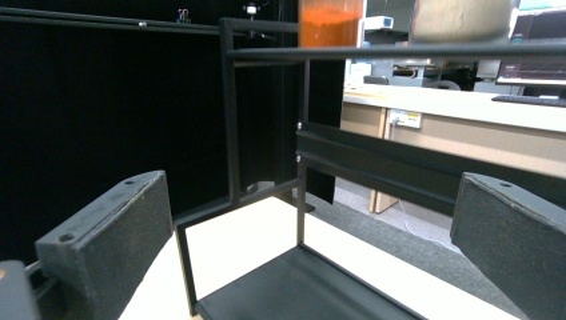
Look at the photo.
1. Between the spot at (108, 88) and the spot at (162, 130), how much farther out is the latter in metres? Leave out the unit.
0.190
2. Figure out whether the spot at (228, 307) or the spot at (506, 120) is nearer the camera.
spot at (228, 307)
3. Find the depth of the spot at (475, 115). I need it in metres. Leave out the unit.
1.264
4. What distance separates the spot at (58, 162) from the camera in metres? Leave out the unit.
1.084
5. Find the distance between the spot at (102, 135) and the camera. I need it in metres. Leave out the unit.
1.172
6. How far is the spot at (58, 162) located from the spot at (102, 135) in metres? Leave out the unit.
0.179
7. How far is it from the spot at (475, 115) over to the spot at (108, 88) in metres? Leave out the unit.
1.550
